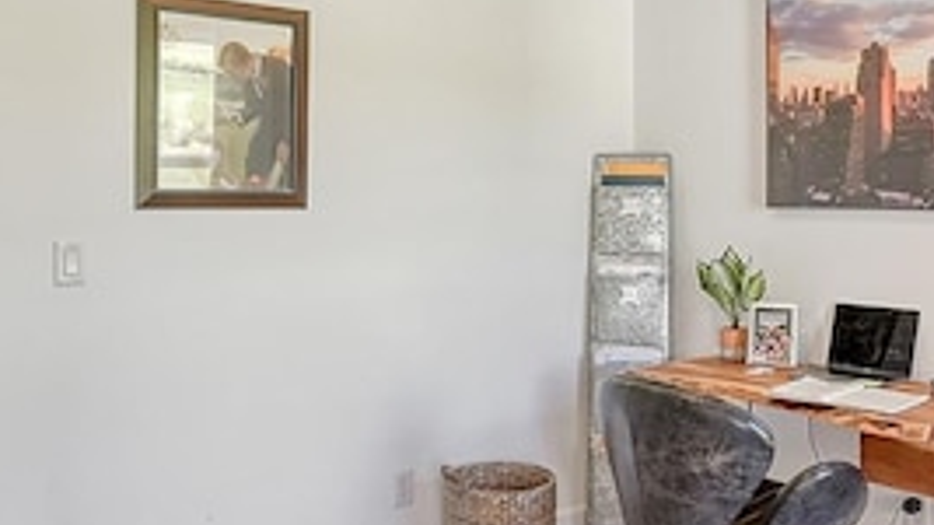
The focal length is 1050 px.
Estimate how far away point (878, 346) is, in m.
3.188
